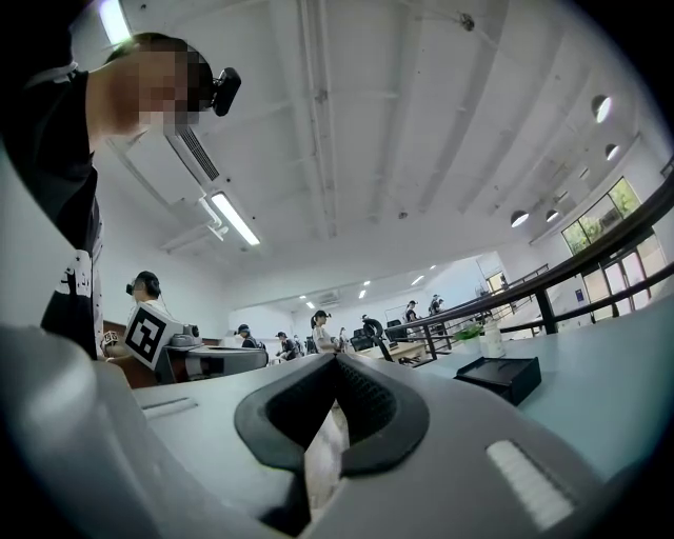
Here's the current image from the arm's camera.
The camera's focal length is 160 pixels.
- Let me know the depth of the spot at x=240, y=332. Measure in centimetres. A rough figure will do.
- 211 cm
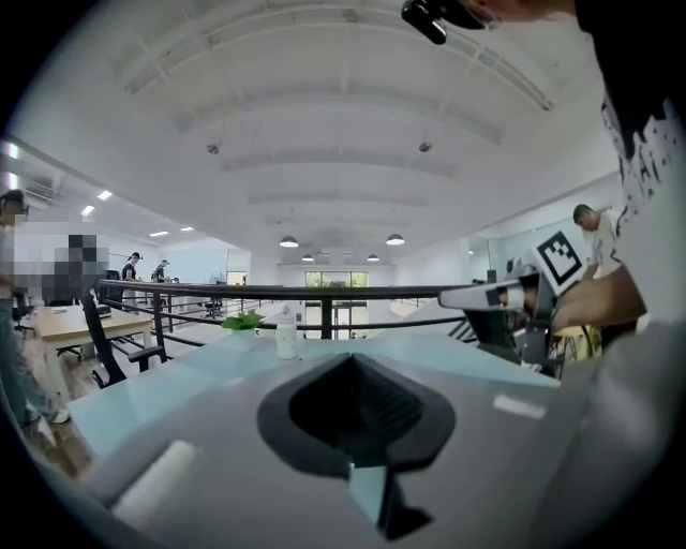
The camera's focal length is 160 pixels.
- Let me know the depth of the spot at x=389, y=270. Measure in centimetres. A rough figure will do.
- 696 cm
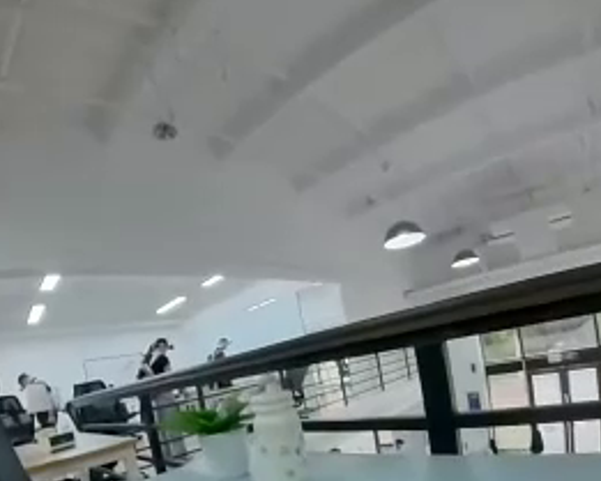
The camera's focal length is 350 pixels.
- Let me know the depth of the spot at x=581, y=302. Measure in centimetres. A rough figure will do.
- 51 cm
